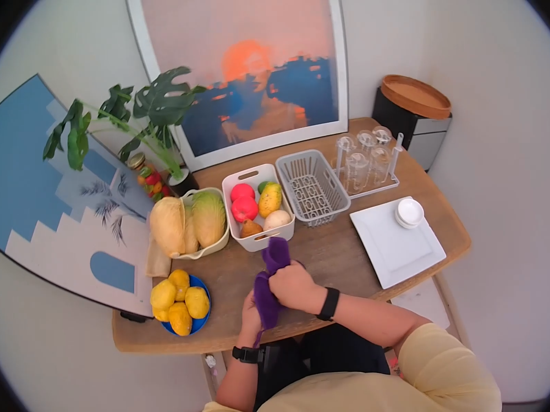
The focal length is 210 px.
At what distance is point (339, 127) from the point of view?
0.85 m

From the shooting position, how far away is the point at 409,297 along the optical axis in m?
1.11

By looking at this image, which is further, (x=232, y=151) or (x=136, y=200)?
(x=232, y=151)

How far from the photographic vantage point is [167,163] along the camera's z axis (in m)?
0.70

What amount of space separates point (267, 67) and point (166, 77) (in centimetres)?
38.5

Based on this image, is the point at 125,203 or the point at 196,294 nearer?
the point at 196,294

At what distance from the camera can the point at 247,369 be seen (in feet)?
1.12

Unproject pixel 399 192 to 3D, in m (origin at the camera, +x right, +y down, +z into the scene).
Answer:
(0.432, -0.051, 0.643)

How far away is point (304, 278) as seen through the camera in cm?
35.8

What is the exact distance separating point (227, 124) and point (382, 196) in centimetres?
62.2

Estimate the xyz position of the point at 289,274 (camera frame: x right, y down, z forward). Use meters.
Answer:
(0.027, 0.125, 0.369)

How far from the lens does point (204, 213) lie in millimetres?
567

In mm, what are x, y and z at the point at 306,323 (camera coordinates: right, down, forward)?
(76, 289, 458)

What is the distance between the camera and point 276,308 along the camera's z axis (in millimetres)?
400

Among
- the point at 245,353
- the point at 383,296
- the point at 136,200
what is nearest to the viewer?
the point at 245,353

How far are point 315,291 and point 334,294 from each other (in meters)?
0.04

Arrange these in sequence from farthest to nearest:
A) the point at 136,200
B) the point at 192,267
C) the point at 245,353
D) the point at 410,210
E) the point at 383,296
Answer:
1. the point at 136,200
2. the point at 192,267
3. the point at 410,210
4. the point at 383,296
5. the point at 245,353

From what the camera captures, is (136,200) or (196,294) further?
(136,200)

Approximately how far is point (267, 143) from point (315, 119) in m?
0.22

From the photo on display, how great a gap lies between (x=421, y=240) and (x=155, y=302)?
0.76 m

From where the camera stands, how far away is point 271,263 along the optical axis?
39.8cm

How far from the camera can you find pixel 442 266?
470 millimetres

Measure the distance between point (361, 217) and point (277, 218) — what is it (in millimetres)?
245
